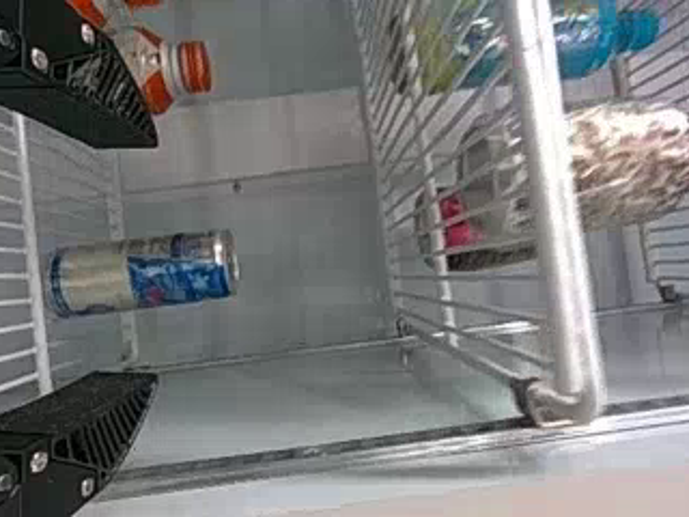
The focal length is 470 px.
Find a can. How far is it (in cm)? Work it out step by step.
Location: (173, 270)
Edges: (137, 241), (145, 307)
Span in pixels = √((145 - 137)² + (307 - 241)²) = 66 px
Physical span ≈ 4.8 cm
Distance = focal length · physical span / span in pixels = 470 · 4.8 / 66 = 34.2 cm
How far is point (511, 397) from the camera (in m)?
0.241
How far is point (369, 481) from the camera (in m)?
0.172
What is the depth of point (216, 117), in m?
0.499
